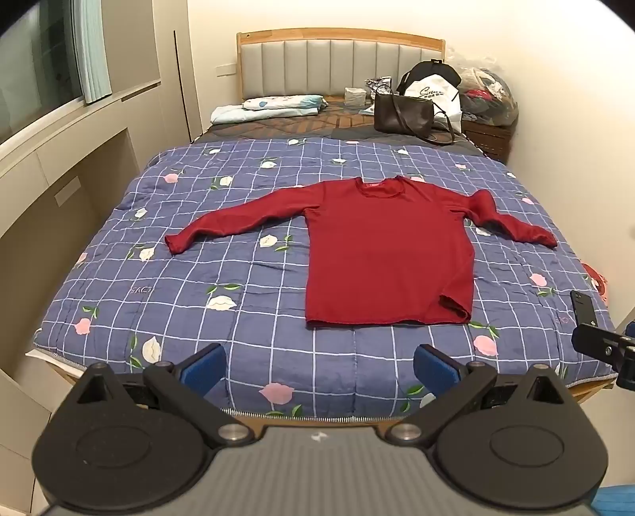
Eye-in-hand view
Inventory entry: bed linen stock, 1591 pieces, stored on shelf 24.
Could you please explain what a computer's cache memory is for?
Cache memory keeps frequently used data close to the processor so that it can be reached more quickly.
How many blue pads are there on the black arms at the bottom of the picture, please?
There are two blue pads.
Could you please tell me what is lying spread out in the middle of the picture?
A red long-sleeved top
Give the range difference of the brown handbag at <403, 112> relative to the point at <337, 166>. Report lengths in centimetres. No need to be exact. Answer in a sentence.
The range offset of the brown handbag at <403, 112> beyond the point at <337, 166> is 32 centimeters.
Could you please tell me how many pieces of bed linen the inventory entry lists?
The entry lists 1591 pieces of bed linen.
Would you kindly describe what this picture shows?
A red long-sleeved top is laid out on a bed with a blue checked floral quilt, with bags near the headboard and black mechanical arms in the foreground.
